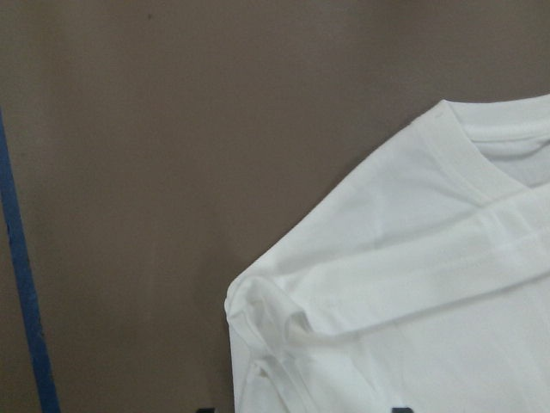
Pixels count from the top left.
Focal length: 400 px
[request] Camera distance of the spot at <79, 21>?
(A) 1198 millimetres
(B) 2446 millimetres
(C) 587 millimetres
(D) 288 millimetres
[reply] (D)
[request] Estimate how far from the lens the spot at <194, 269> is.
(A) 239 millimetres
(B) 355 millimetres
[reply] (A)
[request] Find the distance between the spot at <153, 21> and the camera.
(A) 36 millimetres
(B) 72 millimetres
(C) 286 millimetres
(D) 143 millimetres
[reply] (C)
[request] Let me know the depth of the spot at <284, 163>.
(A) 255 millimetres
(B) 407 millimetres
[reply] (A)
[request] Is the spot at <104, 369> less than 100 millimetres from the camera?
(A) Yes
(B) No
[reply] (B)
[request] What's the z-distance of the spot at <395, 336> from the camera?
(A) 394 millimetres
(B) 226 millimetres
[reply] (B)
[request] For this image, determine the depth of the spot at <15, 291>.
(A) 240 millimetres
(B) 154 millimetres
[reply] (A)
